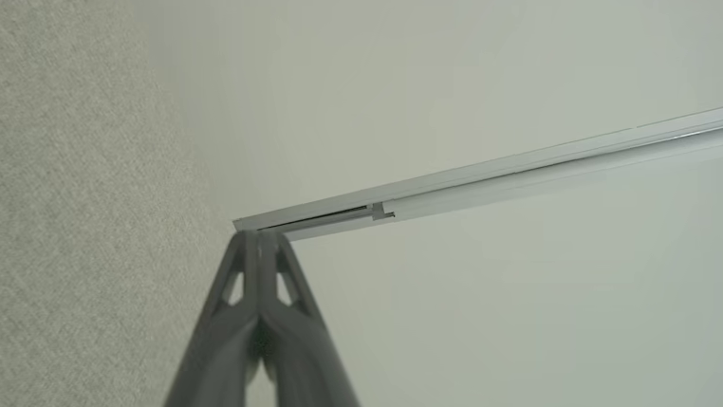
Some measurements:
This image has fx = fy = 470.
Question: distance camera pixel (145, 353)
Answer: 22.6 centimetres

Question: Depth estimate for pixel (546, 94), please.
Answer: 68.7 centimetres

Question: Checking: how far is pixel (448, 310) from my camera right now?
Answer: 85.9 centimetres

